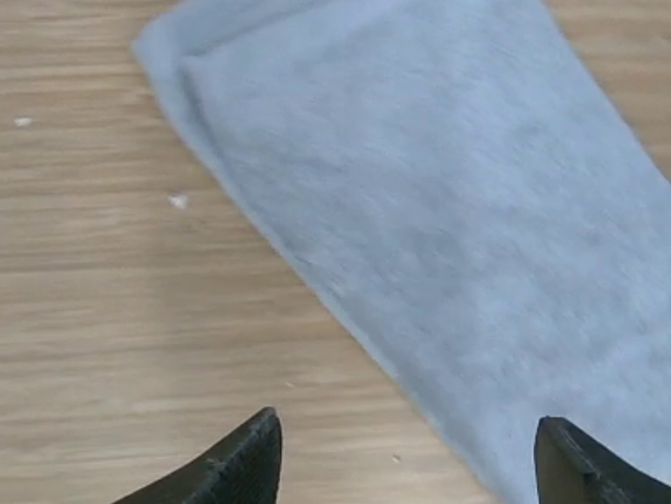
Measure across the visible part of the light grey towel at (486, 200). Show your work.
True span ≈ 14.0 cm
Endpoints: (330, 309), (616, 111)
Span in pixels = √((616 - 330)² + (309 - 111)²) = 348 px
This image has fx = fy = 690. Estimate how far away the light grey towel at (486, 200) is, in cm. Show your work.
Depth = focal length × true span / span in pixels = 690 × 14.0 / 348 = 27.8 cm
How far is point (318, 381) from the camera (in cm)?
27.7
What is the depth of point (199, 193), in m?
0.264
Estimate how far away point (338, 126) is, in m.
0.262
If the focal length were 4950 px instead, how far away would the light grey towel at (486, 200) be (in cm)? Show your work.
Depth = focal length × true span / span in pixels = 4950 × 14.0 / 348 = 199.1 cm
